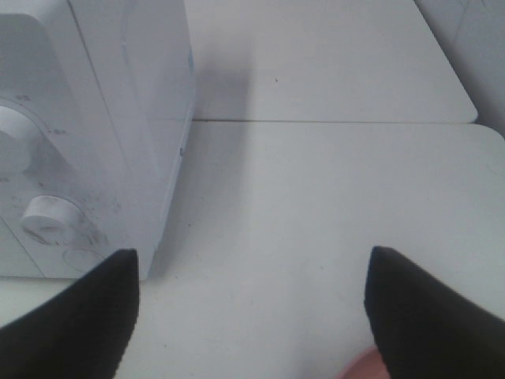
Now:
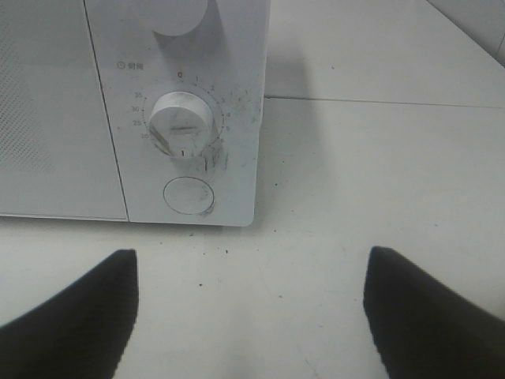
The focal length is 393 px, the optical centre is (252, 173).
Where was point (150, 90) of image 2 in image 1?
[21, 195]
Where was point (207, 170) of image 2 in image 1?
[92, 244]
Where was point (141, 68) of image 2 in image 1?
[8, 181]
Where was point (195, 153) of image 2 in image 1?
[67, 242]
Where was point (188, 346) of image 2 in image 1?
out of view
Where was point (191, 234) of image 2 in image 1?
hidden
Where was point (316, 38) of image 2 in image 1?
[270, 39]
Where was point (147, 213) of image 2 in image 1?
[57, 273]
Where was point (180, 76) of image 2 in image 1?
[41, 185]
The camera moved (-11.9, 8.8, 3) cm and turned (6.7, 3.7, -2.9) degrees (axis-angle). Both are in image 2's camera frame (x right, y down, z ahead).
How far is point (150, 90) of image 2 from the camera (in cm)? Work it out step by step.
In image 1: (21, 195)
Lens distortion: small
With the camera's turn undone = (21, 195) rotated by (-6.7, -3.7, 2.9) degrees = (-20, 230)
Parallax in x = -20 - 150 = -170 px
Pixels from centre = -20 - 252 = -272 px
Depth = (focal length * move right - pixels from centre * move ahead) / parallax = (393 * (-11.9) - (-272) * 3) / (-170) = (-4676.7 - (-816)) / (-170) = -3860.7 / (-170) = 22.7 cm
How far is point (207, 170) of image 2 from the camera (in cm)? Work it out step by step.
In image 1: (92, 244)
Lens distortion: small
With the camera's turn undone = (92, 244) rotated by (-6.7, -3.7, 2.9) degrees = (52, 286)
Parallax in x = 52 - 207 = -155 px
Pixels from centre = 52 - 252 = -200 px
Depth = (focal length * move right - pixels from centre * move ahead) / parallax = (393 * (-11.9) - (-200) * 3) / (-155) = (-4676.7 - (-600)) / (-155) = -4076.7 / (-155) = 26.3 cm
